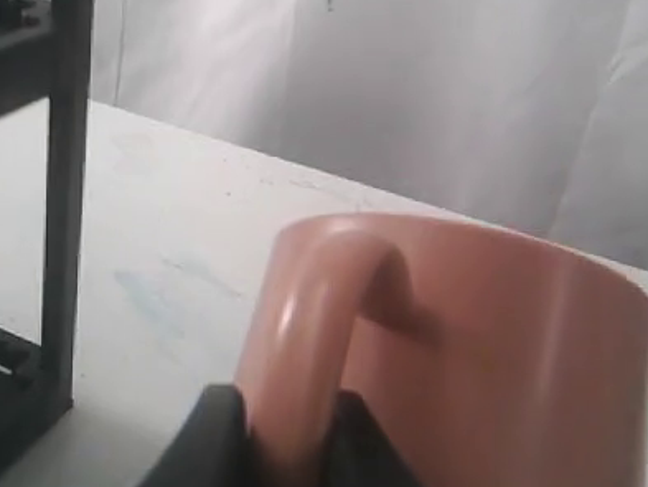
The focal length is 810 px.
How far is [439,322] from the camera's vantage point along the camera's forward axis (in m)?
0.139

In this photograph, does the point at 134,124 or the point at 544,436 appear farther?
the point at 134,124

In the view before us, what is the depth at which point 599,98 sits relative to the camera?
60.4 centimetres

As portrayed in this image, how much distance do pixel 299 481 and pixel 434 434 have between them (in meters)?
0.041

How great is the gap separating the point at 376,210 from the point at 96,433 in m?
0.281

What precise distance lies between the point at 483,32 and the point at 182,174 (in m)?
0.245

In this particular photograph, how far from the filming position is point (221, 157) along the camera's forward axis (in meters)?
0.593

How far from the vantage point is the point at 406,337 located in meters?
0.139

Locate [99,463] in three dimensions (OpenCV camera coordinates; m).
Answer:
(-0.093, 0.091, 0.335)

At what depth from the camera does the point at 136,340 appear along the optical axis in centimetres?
40.4

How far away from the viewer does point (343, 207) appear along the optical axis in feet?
1.859

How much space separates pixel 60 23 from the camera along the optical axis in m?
0.256

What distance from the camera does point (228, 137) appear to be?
0.713 m

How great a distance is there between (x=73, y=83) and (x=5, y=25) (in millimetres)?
29

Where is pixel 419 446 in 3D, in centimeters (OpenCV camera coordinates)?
(1.6, 3.3, 13.5)

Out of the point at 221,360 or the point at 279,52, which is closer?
the point at 221,360

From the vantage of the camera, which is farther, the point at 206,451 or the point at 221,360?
the point at 221,360

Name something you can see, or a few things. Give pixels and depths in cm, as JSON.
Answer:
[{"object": "pink mug", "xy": [498, 401], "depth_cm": 13.7}]
